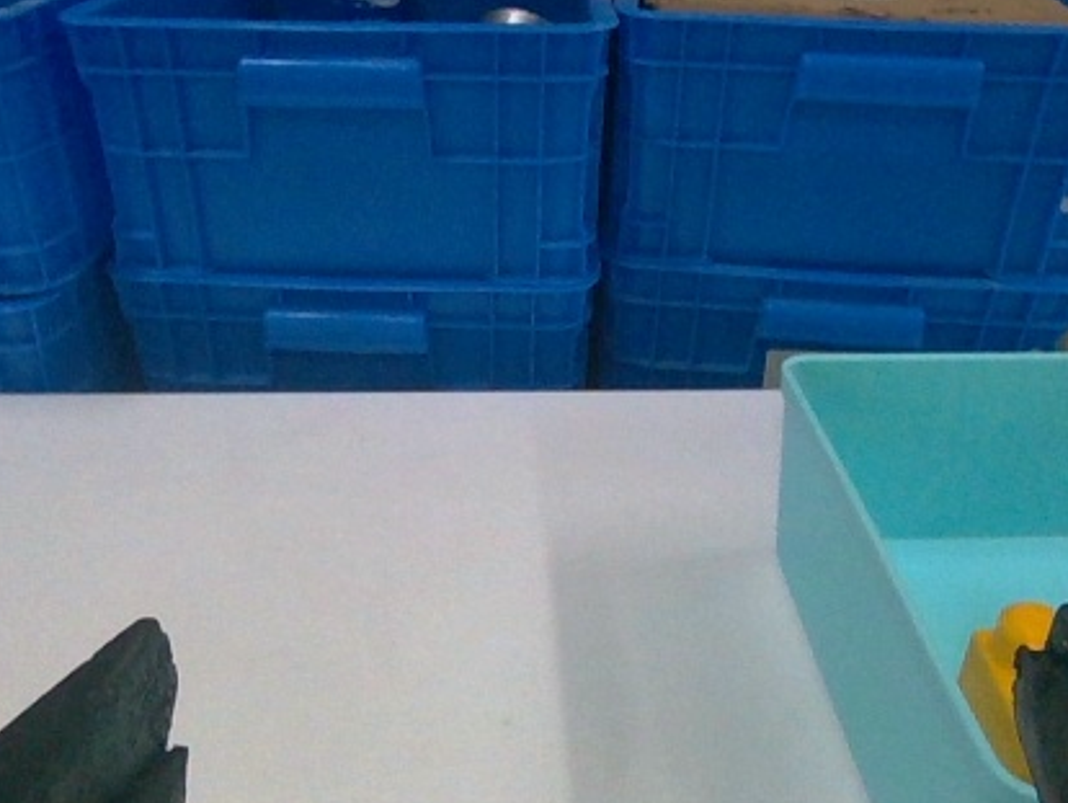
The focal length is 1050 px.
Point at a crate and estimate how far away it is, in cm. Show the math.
Location: (279, 138)
Endpoints: (93, 100), (601, 105)
Span in pixels = sqrt((601 - 93)^2 + (105 - 100)^2) = 508 px
Physical span ≈ 29.3 cm
Distance = focal length * physical span / span in pixels = 1050 * 29.3 / 508 = 60.6 cm
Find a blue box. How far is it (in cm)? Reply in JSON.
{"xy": [852, 145], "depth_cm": 64.0}
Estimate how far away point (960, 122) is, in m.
0.629
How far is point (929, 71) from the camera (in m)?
0.600
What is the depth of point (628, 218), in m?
0.679
